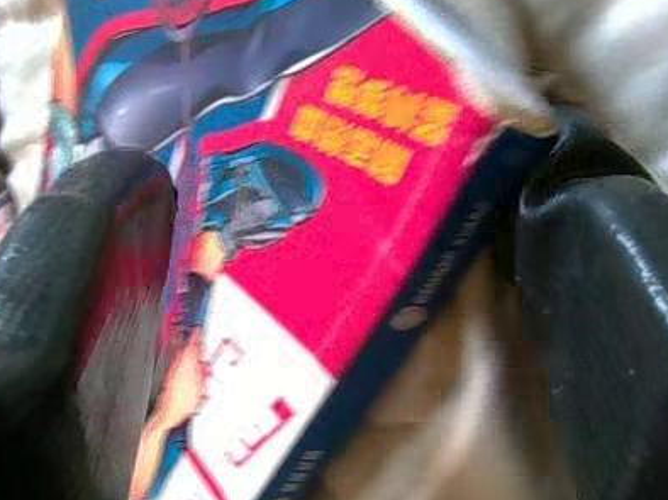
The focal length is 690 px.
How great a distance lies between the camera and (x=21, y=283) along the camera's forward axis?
0.059 meters

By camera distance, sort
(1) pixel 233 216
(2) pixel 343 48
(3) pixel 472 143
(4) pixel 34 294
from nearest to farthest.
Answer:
(4) pixel 34 294, (3) pixel 472 143, (2) pixel 343 48, (1) pixel 233 216

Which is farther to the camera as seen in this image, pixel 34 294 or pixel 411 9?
pixel 411 9

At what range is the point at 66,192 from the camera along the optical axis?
0.071 metres

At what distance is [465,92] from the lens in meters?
0.084

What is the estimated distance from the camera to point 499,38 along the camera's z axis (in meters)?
0.094

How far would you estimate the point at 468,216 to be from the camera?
0.089 meters

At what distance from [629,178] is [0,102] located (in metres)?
0.273

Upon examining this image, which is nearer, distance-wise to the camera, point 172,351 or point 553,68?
point 553,68

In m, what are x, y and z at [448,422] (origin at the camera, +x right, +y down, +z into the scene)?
(0.017, 0.026, 0.101)

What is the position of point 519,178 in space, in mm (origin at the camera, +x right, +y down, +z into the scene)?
(23, -9, 85)

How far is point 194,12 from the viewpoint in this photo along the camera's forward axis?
0.145 m

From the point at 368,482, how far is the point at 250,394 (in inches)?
1.04

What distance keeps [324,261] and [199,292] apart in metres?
0.037

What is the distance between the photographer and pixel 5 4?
0.888 feet

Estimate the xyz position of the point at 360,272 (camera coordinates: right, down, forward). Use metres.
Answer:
(0.004, 0.003, 0.100)

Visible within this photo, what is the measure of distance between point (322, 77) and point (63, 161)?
0.122 meters

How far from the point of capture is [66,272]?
0.060m

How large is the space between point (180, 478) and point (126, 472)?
70mm

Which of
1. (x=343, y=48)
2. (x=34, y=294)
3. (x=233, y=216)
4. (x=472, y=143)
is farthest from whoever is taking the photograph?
(x=233, y=216)

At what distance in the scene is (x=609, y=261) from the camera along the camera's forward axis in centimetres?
6.5

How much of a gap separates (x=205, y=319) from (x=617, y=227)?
3.34 inches

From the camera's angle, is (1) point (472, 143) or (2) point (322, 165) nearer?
(1) point (472, 143)
